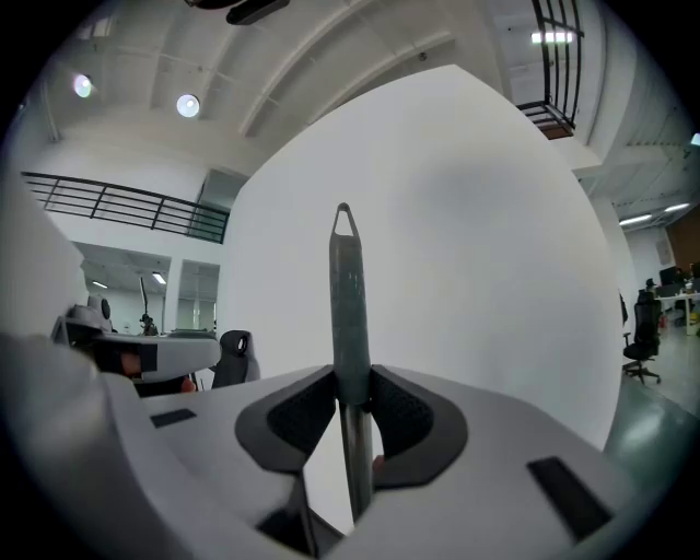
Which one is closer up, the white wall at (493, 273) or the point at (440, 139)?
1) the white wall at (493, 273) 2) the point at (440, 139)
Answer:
1
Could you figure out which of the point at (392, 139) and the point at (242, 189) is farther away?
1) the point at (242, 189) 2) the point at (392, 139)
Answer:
1
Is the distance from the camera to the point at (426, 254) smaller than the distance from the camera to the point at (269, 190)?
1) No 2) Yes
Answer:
2
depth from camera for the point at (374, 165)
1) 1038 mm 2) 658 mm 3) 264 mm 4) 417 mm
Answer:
4
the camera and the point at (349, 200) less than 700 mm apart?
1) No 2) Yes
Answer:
2
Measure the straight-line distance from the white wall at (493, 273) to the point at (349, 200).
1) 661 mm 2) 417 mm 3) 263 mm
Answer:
2
